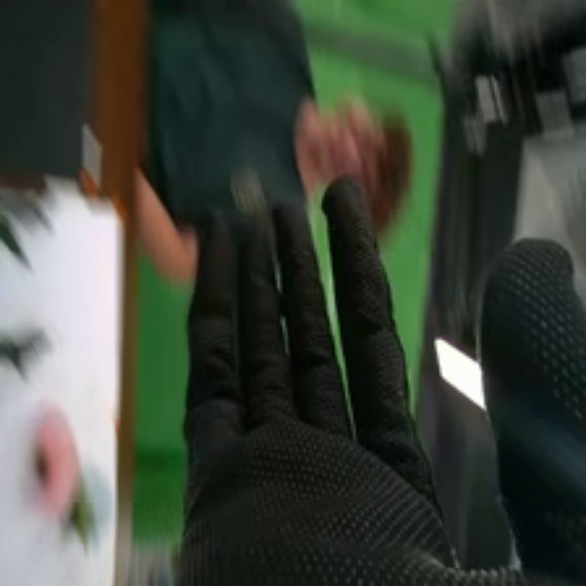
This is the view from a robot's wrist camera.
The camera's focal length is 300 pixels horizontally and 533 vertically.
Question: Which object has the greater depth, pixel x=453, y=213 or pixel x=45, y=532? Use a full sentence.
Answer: Measured from the camera, the farther of pixel x=453, y=213 and pixel x=45, y=532 is pixel x=453, y=213.

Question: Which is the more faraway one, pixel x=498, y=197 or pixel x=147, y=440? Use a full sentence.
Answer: Between pixel x=498, y=197 and pixel x=147, y=440, the greater distance from the camera belongs to pixel x=498, y=197.

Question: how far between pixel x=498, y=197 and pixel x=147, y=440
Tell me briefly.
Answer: Going straight from pixel x=498, y=197 to pixel x=147, y=440 covers 9.0 ft.

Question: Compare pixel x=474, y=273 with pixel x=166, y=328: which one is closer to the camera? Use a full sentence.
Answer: Of pixel x=474, y=273 and pixel x=166, y=328, nearest the camera position is pixel x=166, y=328.

